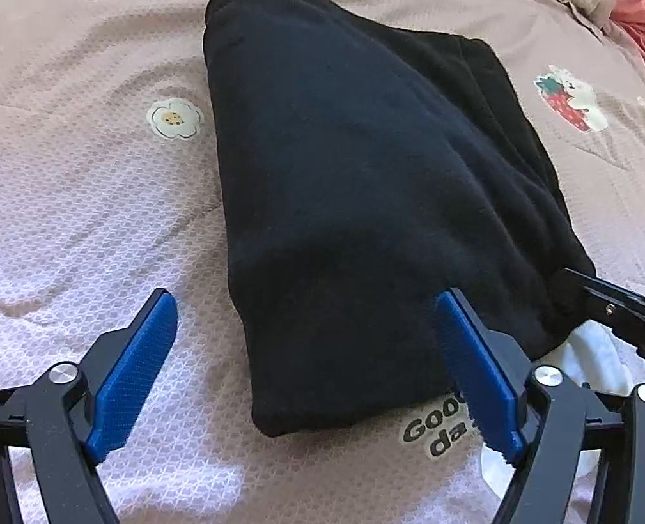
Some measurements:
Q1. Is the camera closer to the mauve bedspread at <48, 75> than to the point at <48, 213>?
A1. Nope

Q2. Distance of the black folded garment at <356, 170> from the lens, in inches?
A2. Looks like 5.6 inches.

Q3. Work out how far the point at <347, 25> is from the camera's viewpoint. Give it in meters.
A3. 0.194 meters, roughly.

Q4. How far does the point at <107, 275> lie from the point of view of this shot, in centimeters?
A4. It's roughly 16.5 centimeters from the lens.

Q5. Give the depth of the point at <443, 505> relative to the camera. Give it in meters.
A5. 0.158 meters or so.

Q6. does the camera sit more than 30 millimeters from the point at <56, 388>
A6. Yep

